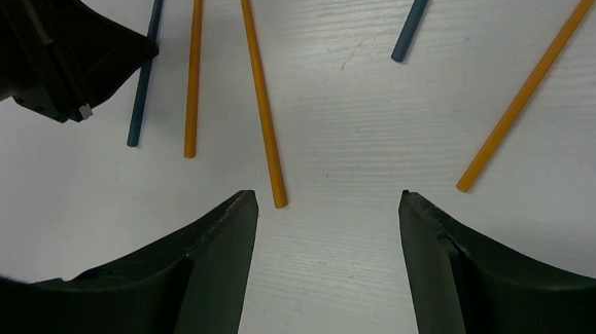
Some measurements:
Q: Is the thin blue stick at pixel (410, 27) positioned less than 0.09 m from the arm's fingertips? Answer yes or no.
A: no
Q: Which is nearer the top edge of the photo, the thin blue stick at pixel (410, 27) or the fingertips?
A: The thin blue stick at pixel (410, 27) is nearer the top of the photo than the fingertips.
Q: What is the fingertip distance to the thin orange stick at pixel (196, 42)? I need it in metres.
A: The gap is 0.200 m.
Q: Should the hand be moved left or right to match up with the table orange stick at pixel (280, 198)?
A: It's left for the table orange stick at pixel (280, 198).
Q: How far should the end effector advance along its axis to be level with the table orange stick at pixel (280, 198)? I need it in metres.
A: Roughly 0.069 m.
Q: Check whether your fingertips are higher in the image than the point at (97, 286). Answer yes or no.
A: Yes.
